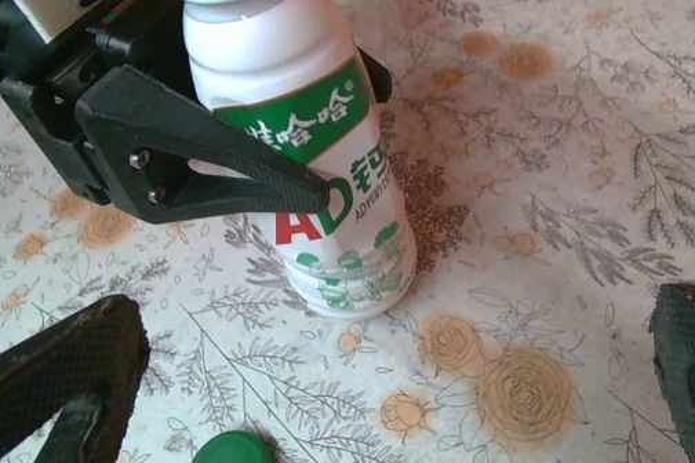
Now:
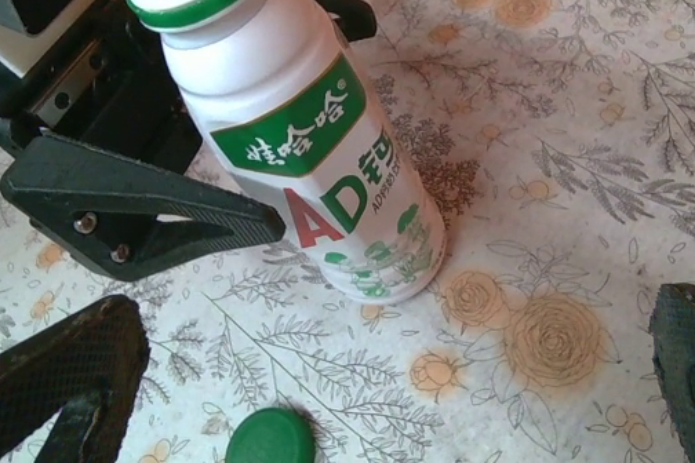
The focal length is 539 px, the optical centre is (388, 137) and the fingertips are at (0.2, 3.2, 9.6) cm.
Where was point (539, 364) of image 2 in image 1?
[508, 416]
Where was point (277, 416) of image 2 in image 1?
[243, 440]
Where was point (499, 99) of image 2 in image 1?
[495, 149]
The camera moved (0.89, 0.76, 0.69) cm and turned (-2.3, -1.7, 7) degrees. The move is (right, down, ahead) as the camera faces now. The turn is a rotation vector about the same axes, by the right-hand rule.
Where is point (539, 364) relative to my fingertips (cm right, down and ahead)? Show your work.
Same point in image 1: (508, 416)
Lens distortion: small
Without the rotation = (508, 416) rotated by (2.3, 1.7, -7) degrees = (554, 374)
Parallax in x = 554 − 539 = 15 px
Pixels from centre = 554 − 388 = 166 px
Depth = (focal length × move right − pixels from centre × move ahead) ÷ parallax = (539 × 0.89 − 166 × 0.69) ÷ 15 = (479.71 − 114.54) ÷ 15 = 365.17 ÷ 15 = 24.3 cm
Right of the camera = (x − centre x) × depth ÷ focal length = (539 − 388) × 24.3 ÷ 539 = 6.8 cm
Down from the camera = (y − centre y) × depth ÷ focal length = (364 − 137) × 24.3 ÷ 539 = 10.2 cm
Offset = (right, down, depth) − fingertips = (6.8, 10.2, 24.3) − (0.2, 3.2, 9.6) = (6.6, 7.0, 14.7) cm
Between the fingers? no
